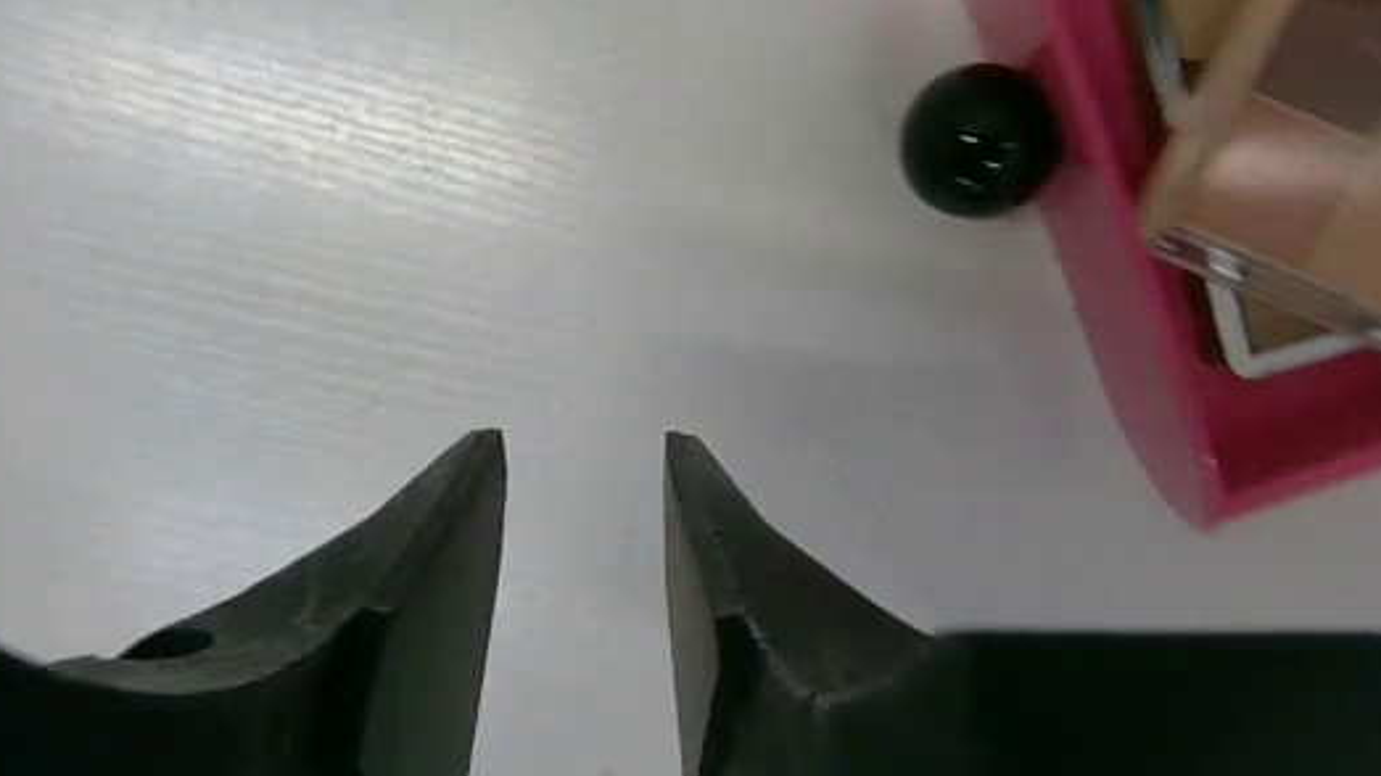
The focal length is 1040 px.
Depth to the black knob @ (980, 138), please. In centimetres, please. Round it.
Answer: Estimated at 19 cm.
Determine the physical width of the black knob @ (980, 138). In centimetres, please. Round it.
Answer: The black knob @ (980, 138): about 3 cm.
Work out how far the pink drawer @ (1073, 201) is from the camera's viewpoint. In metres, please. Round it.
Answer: It's about 0.20 m away.
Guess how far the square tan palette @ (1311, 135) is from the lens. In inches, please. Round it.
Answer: Looks like 8 in.
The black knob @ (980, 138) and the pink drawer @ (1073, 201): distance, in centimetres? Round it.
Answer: About 3 cm, straight-line.
